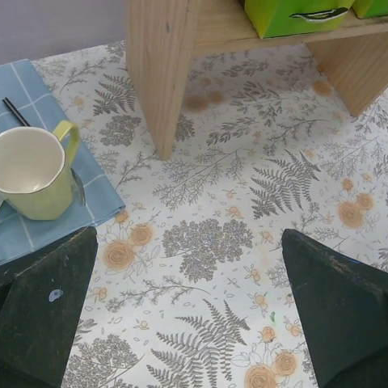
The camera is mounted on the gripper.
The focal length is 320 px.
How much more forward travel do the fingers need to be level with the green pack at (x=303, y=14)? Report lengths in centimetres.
24 cm.

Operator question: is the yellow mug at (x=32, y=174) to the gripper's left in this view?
Yes.

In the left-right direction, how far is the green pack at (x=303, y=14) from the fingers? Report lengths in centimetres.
Right by 11 cm.

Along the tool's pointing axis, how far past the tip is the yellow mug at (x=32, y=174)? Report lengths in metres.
0.17 m.

